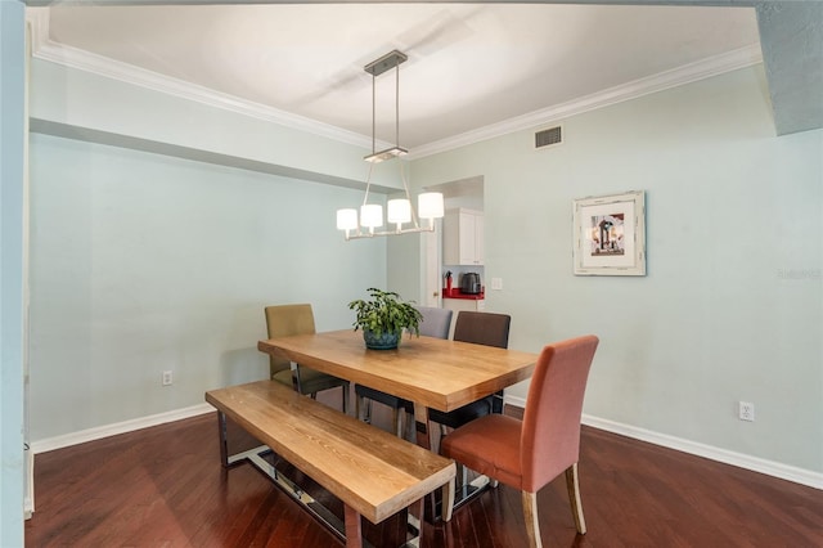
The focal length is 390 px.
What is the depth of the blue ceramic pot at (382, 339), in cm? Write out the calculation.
Edge pixels: (363, 337), (401, 338)
True size ≈ 24.0 cm
Size in pixels = √((401 − 363)² + (338 − 337)²) = 38 px
Depth = focal length × true size / size in pixels = 390 × 24.0 / 38 = 246.3 cm
